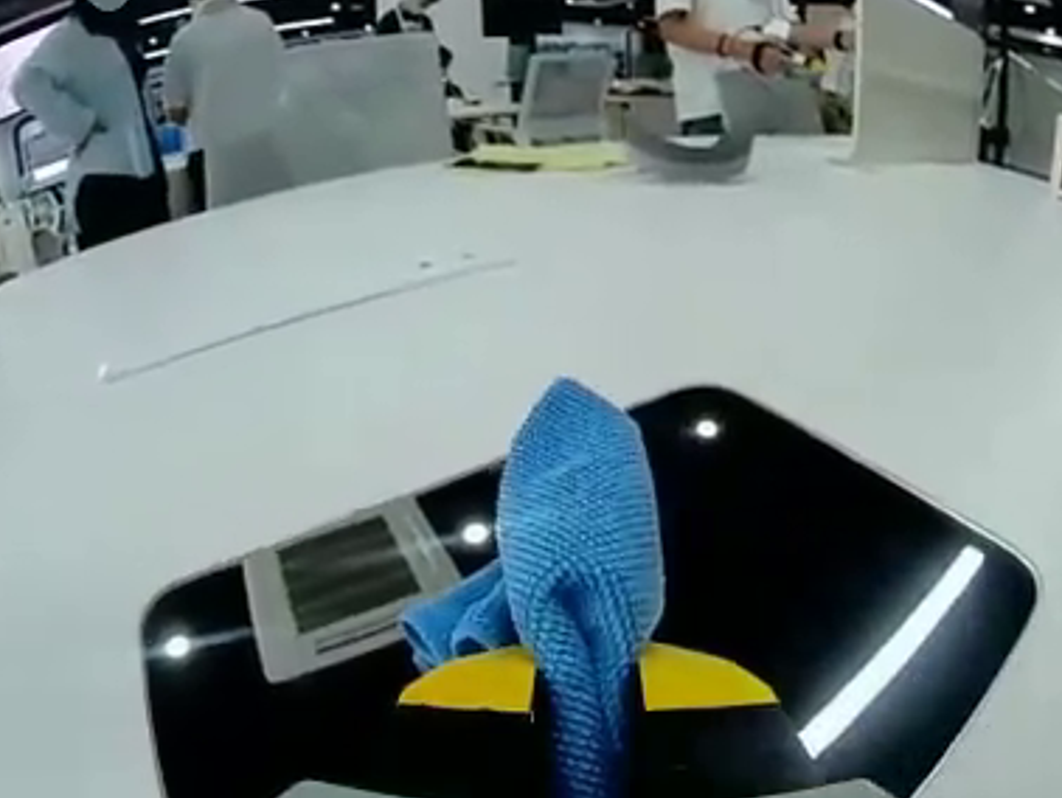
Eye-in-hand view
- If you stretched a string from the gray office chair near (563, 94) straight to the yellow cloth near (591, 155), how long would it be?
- roughly 1832 mm
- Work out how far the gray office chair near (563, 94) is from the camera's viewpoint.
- I'd estimate 2456 mm.
